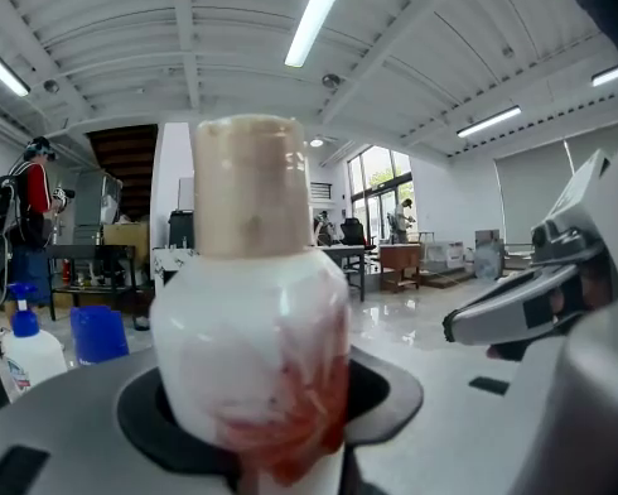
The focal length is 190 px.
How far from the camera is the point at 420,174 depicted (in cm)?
520.8

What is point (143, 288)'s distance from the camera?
1.753 m

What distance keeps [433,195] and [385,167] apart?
1928 mm

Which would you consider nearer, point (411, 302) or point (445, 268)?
point (411, 302)

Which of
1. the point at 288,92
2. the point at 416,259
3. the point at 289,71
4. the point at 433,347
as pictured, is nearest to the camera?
the point at 433,347

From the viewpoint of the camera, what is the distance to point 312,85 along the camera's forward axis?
2036 millimetres

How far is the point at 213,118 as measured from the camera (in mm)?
2031

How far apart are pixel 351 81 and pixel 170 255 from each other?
2848mm

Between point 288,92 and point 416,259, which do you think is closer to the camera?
point 288,92

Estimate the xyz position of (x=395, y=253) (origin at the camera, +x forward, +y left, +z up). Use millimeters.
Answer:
(3010, -1387, -94)

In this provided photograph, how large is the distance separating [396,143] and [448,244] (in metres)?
2.595

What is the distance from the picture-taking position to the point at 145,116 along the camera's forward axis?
1.605 m

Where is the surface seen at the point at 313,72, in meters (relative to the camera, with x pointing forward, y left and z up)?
(1.822, -0.145, 2.104)

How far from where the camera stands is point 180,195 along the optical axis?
2.946 metres

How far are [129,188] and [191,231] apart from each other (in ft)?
7.164

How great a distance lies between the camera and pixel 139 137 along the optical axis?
1.990 meters

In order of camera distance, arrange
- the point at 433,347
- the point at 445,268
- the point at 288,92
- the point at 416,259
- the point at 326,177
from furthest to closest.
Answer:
the point at 326,177 → the point at 445,268 → the point at 416,259 → the point at 288,92 → the point at 433,347

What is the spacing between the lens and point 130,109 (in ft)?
4.708

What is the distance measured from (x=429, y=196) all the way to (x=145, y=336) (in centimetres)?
662.6

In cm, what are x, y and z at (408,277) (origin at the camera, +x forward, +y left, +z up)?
(352.7, -189.6, -56.2)

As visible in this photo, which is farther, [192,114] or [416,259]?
[416,259]

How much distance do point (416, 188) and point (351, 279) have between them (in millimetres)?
4110

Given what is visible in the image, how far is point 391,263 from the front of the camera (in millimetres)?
3074
